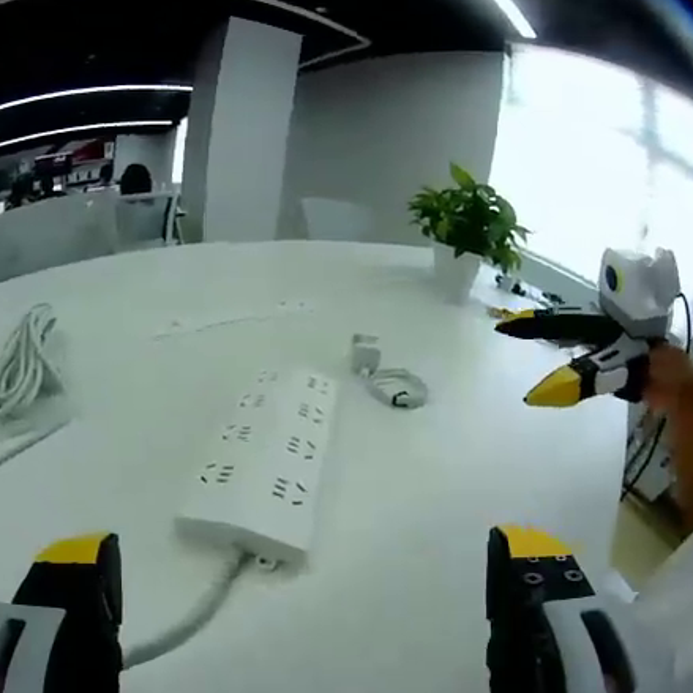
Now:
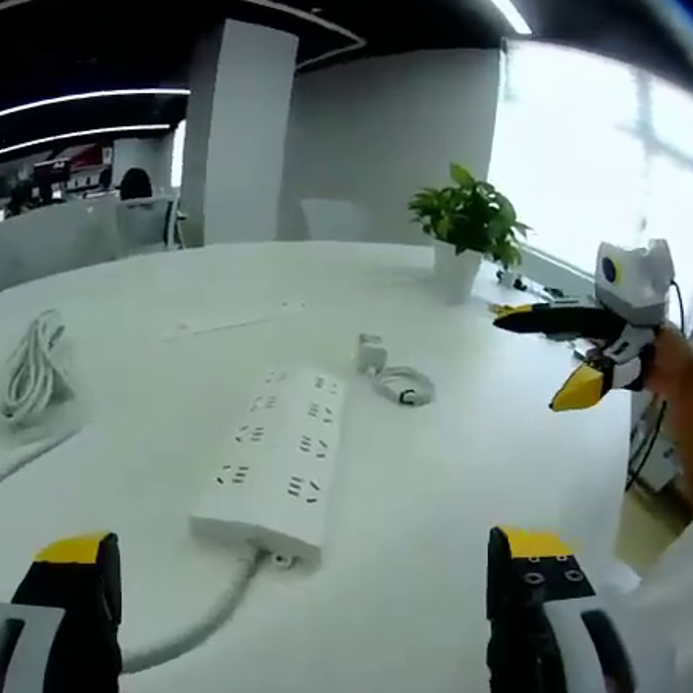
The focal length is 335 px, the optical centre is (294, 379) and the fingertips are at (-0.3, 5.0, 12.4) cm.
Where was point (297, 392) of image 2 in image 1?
[288, 391]
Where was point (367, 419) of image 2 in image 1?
[358, 420]
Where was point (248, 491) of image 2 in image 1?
[233, 491]
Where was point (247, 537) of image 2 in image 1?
[231, 539]
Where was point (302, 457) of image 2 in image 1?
[289, 457]
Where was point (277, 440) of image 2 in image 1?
[266, 440]
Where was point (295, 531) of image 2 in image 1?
[281, 534]
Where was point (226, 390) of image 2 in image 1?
[216, 388]
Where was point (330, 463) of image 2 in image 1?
[318, 464]
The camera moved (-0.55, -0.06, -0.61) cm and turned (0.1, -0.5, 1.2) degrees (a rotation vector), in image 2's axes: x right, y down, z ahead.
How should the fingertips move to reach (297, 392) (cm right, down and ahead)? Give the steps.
Match in image 1: (288, 391)
Lens distortion: small
Corrected for the turn = (288, 391) rotated by (-0.1, 0.5, -1.2) degrees = (291, 392)
Shift in x = 291 - 297 = -6 px, too small to triangulate
Estimated depth ≈ 31.6 cm
Right of the camera = (x - centre x) * depth / focal length = (297 - 294) * 31.6 / 335 = 0.3 cm
Down from the camera = (y - centre y) * depth / focal length = (392 - 379) * 31.6 / 335 = 1.2 cm
From the fingertips = (right, down, depth) - fingertips = (0.3, 1.2, 31.6) - (-0.3, 5.0, 12.4) = (0.6, -3.8, 19.2) cm
Between the fingers? no
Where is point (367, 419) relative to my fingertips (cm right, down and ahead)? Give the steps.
Match in image 1: (358, 420)
Lens distortion: small
Corrected for the turn = (358, 420) rotated by (-0.1, 0.5, -1.2) degrees = (362, 419)
Shift in x = 362 - 367 = -5 px, too small to triangulate
Estimated depth ≈ 34.1 cm
Right of the camera = (x - centre x) * depth / focal length = (367 - 294) * 34.1 / 335 = 7.4 cm
Down from the camera = (y - centre y) * depth / focal length = (419 - 379) * 34.1 / 335 = 4.1 cm
From the fingertips = (right, down, depth) - fingertips = (7.4, 4.1, 34.1) - (-0.3, 5.0, 12.4) = (7.7, -0.9, 21.7) cm
Between the fingers? no
